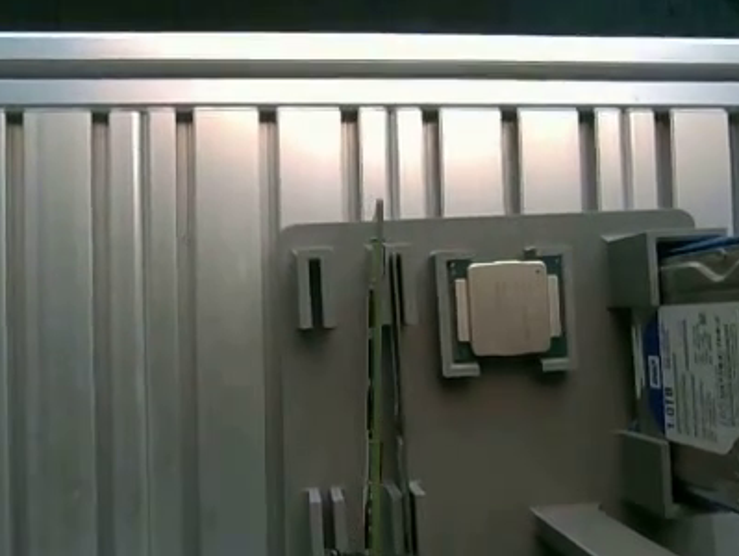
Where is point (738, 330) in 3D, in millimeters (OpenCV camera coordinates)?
(136, 20, 274)

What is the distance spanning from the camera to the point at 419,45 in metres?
0.366

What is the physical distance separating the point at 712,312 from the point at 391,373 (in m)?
0.137

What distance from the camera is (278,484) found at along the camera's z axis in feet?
1.115

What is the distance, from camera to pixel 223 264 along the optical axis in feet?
1.132

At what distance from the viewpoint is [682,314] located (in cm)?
31.0

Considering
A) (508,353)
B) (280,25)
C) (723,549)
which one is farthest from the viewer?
(280,25)

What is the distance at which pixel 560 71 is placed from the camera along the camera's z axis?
1.239 ft

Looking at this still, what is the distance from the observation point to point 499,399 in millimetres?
349

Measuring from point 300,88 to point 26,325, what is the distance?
17.2 cm

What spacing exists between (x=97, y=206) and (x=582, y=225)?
23.5 cm

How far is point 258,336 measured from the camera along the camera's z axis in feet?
1.128

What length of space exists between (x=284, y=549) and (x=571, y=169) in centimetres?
23.2

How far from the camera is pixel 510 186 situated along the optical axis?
1.210 ft

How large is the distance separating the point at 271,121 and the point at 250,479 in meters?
0.172

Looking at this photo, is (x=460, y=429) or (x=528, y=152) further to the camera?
(x=528, y=152)

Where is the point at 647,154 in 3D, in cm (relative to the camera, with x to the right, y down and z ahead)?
(14.1, -6.2, 37.8)

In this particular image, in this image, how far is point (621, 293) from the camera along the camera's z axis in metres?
0.350

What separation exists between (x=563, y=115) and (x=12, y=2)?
1120 mm

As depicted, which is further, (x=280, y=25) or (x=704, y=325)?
(x=280, y=25)

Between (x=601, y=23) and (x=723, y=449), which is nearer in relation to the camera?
(x=723, y=449)

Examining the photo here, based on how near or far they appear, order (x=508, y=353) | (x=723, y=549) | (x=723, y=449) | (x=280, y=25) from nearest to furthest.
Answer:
1. (x=723, y=449)
2. (x=508, y=353)
3. (x=723, y=549)
4. (x=280, y=25)

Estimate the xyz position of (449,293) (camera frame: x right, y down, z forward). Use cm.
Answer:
(3.7, 0.7, 34.0)
